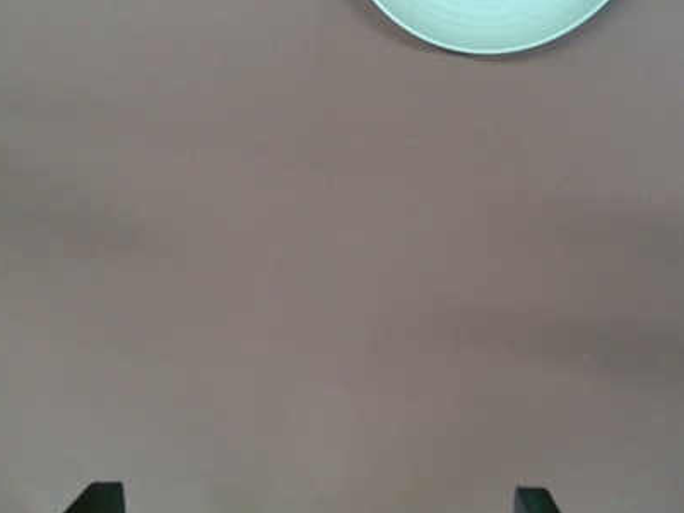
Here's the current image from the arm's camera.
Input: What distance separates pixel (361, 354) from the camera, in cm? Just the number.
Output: 61.3
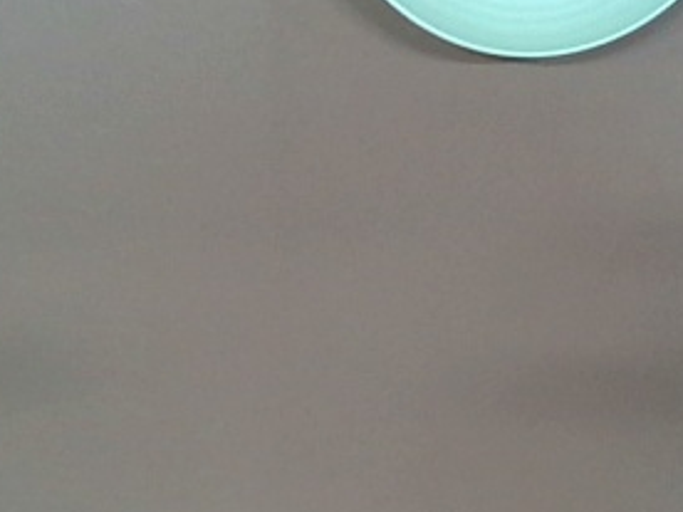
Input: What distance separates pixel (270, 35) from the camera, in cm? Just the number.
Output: 53.8
